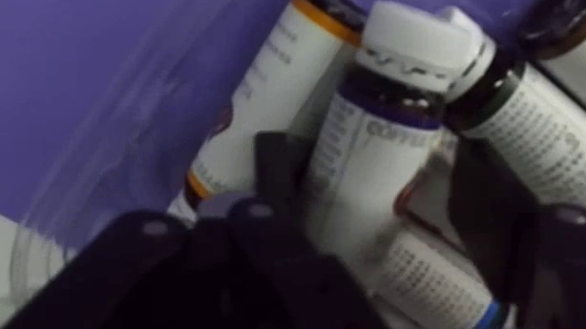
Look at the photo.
The longest visible dimension of the lid at (411,42) is 1 inch.
